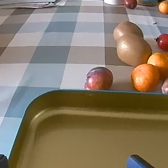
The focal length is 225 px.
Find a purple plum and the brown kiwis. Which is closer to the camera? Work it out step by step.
Purple plum: at (99, 79), depth: about 29.2 cm
Brown kiwis: at (133, 49), depth: about 33.1 cm
Comparison: 29.2 < 33.1
Answer: purple plum
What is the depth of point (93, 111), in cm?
27.5
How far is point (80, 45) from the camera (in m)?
0.419
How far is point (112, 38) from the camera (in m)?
0.436
